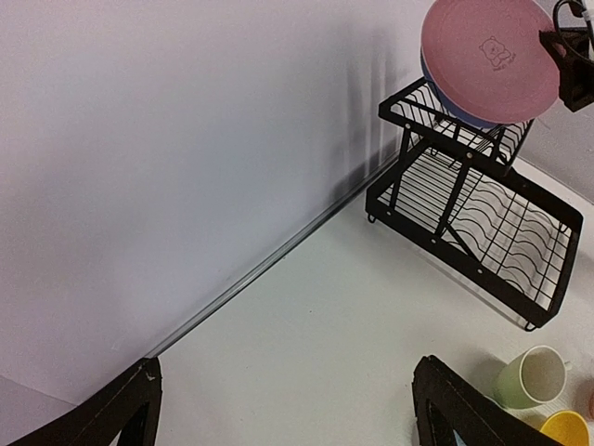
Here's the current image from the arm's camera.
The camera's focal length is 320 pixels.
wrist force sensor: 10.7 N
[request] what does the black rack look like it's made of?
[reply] It looks like black-coated metal wire and bars.
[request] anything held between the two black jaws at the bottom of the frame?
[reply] Nothing, they're open
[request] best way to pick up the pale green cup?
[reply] Gently, by the rim or handle
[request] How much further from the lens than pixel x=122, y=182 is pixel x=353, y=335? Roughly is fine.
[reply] That's about 145 millimetres.
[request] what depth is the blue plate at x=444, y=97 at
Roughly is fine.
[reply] Looks like 394 millimetres.
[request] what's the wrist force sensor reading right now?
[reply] The wrist force sensor reads 10.7 N.
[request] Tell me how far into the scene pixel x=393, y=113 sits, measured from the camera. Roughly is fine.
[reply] Roughly 414 millimetres from the viewpoint.
